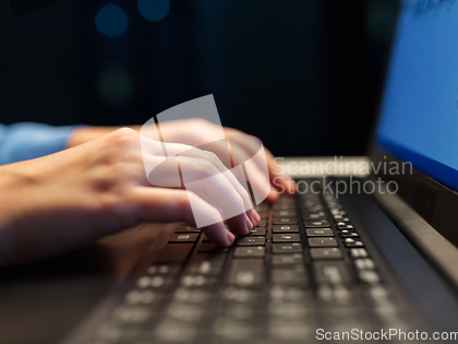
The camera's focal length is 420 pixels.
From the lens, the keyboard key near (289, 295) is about 0.15m away.
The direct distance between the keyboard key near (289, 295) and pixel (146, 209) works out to 0.08m.
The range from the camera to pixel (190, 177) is 0.21m.
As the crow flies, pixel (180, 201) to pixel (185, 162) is 0.02m.
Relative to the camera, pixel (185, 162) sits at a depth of 0.21m.
